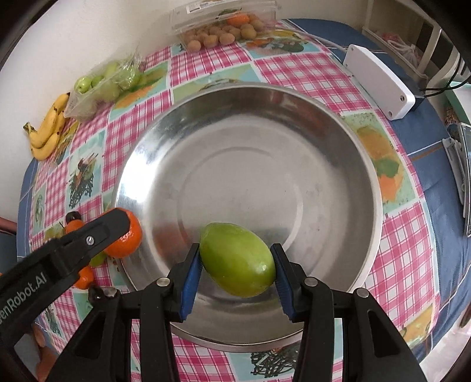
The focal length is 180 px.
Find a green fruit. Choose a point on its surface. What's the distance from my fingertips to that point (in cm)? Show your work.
Where the fingertips would meet: at (236, 251), depth ≈ 12.9 cm
Green fruit: at (236, 257), depth ≈ 9.3 cm
Forward = object depth - fingertip depth = 9.3 - 12.9 = -3.6 cm
Right of the fingertips ≈ 0.0 cm
Down from the fingertips ≈ -0.7 cm
Total distance = √(forward² + right² + down²) = √((-3.6)² + 0.0² + (-0.7)²) = 3.7 cm
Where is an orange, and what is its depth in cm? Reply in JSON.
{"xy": [128, 243], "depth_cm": 11.4}
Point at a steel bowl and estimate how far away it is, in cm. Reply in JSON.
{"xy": [260, 158], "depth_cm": 16.6}
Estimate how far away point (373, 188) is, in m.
0.108
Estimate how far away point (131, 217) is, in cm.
12.0
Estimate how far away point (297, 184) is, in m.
0.154
